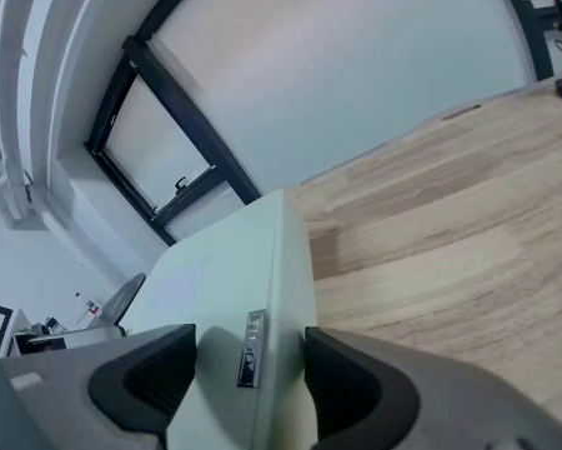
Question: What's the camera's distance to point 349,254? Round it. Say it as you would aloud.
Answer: Twenty-three centimetres.

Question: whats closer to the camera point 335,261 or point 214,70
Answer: Point 335,261.

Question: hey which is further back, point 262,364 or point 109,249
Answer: Point 109,249.

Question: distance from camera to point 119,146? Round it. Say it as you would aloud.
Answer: Ninety-seven centimetres.

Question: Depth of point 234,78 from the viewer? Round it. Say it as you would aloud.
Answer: Seventy centimetres.

